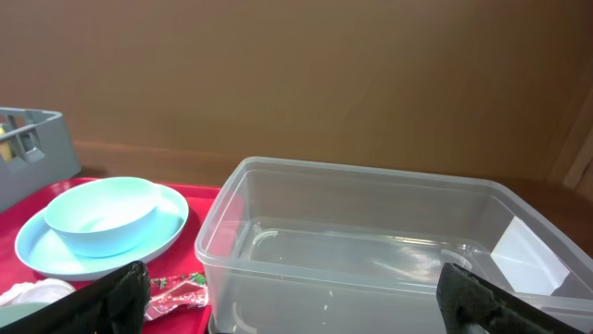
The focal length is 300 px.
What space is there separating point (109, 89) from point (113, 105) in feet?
0.105

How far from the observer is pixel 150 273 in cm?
32.0

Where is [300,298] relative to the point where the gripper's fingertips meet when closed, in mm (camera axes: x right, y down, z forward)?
(5, 66, 133)

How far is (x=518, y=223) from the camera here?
0.313 metres

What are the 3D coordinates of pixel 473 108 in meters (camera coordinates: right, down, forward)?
(0.339, -0.109, 0.563)

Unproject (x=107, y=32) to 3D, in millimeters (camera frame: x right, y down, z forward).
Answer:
(-341, -245, 546)

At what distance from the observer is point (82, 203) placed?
38.8 centimetres

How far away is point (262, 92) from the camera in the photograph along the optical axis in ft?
1.891

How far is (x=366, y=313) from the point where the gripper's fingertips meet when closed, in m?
0.163

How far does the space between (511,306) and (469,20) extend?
0.572 m

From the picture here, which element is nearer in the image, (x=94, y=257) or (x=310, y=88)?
(x=94, y=257)

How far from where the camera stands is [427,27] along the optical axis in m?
0.510

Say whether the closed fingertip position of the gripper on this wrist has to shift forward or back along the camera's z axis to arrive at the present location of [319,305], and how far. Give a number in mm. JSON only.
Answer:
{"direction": "forward", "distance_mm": 135}

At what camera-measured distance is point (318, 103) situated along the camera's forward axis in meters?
0.579

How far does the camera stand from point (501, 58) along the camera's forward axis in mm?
523

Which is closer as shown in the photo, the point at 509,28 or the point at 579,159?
the point at 509,28

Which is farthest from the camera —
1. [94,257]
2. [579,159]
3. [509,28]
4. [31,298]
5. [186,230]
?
[579,159]

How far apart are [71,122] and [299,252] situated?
0.580m

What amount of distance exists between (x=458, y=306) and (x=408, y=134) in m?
0.552

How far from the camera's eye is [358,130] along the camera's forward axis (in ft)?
1.962

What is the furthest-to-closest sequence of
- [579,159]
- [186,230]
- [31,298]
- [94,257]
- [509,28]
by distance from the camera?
1. [579,159]
2. [509,28]
3. [186,230]
4. [94,257]
5. [31,298]

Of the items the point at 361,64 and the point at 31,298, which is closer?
the point at 31,298

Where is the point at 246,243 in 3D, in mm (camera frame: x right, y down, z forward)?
(-59, 95, 370)

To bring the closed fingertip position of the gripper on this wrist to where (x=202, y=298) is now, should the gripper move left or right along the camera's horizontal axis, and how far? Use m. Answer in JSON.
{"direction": "left", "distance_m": 0.085}

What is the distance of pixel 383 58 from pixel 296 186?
0.314 meters

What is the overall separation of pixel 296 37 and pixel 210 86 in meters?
0.188

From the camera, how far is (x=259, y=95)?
580mm
